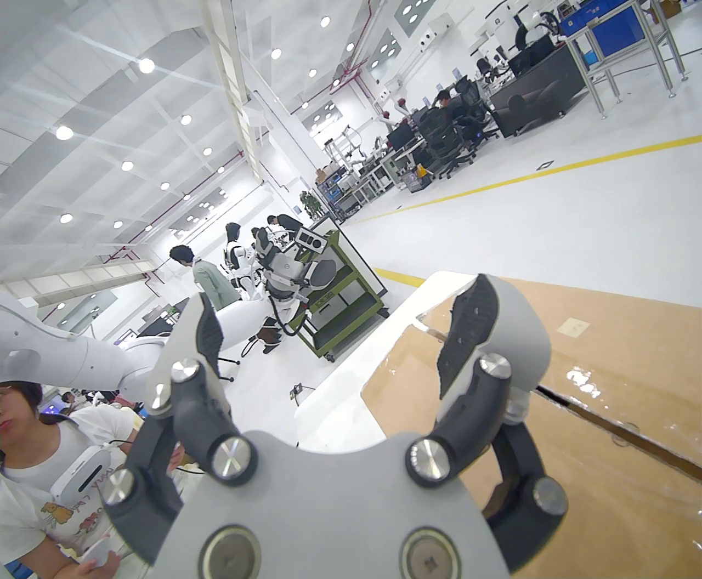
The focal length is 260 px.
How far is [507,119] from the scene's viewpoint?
299.7cm

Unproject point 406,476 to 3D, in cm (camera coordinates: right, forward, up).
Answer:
(1.4, 5.6, -4.3)

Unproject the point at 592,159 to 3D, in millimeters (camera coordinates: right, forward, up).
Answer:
(1742, 1670, 848)

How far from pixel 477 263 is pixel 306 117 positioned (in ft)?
19.103

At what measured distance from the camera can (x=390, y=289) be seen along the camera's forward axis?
2170 millimetres

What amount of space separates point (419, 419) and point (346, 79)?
722.0 cm

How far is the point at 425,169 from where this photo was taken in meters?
3.834

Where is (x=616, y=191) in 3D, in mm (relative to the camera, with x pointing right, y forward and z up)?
(1506, 1305, 494)

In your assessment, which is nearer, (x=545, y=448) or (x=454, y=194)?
(x=545, y=448)

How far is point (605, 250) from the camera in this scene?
1087mm

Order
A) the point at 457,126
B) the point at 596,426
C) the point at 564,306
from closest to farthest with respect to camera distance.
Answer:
the point at 596,426 → the point at 564,306 → the point at 457,126

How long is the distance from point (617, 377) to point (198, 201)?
22.953 feet

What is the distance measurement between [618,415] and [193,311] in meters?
0.256

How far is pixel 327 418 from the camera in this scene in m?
0.605

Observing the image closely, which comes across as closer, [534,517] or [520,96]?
[534,517]

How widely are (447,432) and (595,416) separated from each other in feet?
0.606

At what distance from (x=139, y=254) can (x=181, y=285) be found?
1177 mm

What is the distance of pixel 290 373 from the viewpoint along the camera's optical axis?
227.0 centimetres

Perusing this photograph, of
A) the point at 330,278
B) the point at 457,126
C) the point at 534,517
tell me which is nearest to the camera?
the point at 534,517

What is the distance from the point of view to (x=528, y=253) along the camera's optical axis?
1412 mm

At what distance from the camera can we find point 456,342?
91 mm

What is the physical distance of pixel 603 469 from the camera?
0.460 ft
